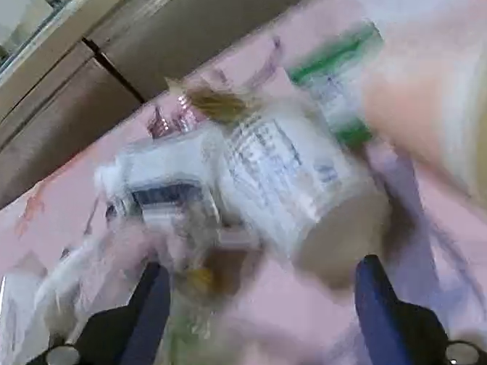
How long is the paper cup at pixel (x=314, y=204), measured along its longest visible side? Give it in centimetres.
8.6 centimeters.
How much jaw opening does the paper cup at pixel (x=314, y=204) require? Give it in centimetres.
5.0 centimeters.
Report the depth value at the paper cup at pixel (x=314, y=204). Give it in centimetres.
16.8 centimeters.
